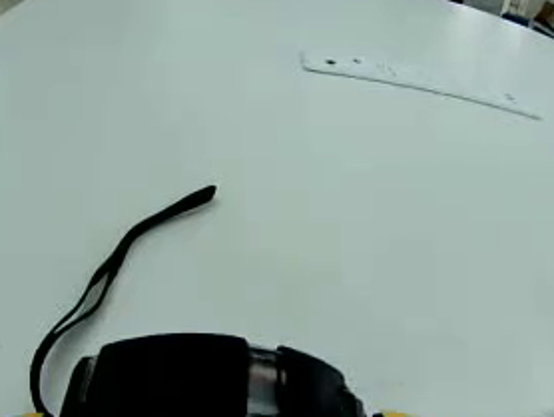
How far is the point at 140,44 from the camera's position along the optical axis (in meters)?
0.40

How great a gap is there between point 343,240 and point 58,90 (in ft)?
0.87

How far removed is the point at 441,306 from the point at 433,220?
67mm

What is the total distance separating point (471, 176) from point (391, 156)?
0.219 feet

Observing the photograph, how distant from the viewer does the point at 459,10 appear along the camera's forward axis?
2.705ft

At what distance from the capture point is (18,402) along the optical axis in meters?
0.13

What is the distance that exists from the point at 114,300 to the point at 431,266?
16.7cm

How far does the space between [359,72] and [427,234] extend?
0.740 ft

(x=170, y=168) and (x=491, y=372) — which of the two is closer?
(x=491, y=372)

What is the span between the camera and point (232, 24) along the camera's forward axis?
476mm

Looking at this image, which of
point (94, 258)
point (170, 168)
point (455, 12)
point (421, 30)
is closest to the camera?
point (94, 258)

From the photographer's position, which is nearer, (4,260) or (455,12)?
(4,260)

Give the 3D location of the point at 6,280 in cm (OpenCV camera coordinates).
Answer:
(-13.3, 3.5, 17.5)

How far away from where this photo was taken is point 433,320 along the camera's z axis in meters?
0.20

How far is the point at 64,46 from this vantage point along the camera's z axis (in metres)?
0.39

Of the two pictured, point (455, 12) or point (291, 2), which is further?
point (455, 12)

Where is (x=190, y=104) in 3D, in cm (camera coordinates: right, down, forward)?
(-6.6, -8.1, 31.6)

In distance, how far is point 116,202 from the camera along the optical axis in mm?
226

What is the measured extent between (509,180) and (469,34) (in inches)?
18.82

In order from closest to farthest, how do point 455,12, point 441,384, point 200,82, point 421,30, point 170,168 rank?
point 441,384, point 170,168, point 200,82, point 421,30, point 455,12

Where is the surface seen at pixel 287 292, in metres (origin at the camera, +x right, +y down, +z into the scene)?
(0.005, 0.040, 0.198)

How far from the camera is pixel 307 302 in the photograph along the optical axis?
19.5 centimetres

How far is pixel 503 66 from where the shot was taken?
1.807ft
